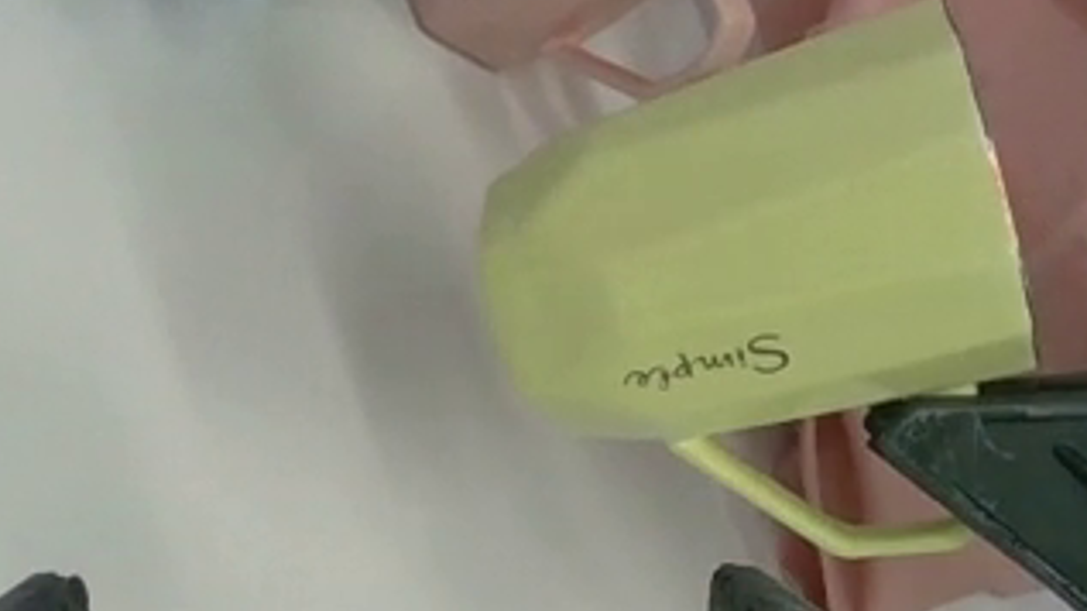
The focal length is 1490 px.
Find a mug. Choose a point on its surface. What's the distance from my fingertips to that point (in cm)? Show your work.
Where the fingertips would meet: pixel (395, 609), depth ≈ 14.9 cm
Mug: pixel (756, 269), depth ≈ 30.0 cm
Ahead = object depth - fingertip depth = 30.0 - 14.9 = 15.1 cm
Right of the fingertips ≈ 7.1 cm
Down from the fingertips ≈ -5.0 cm
Distance = sqrt(ahead^2 + right^2 + down^2) = sqrt(15.1^2 + 7.1^2 + (-5.0)^2) = 17.4 cm
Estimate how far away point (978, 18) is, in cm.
52.3
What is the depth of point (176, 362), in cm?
39.6
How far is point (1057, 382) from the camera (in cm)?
32.3
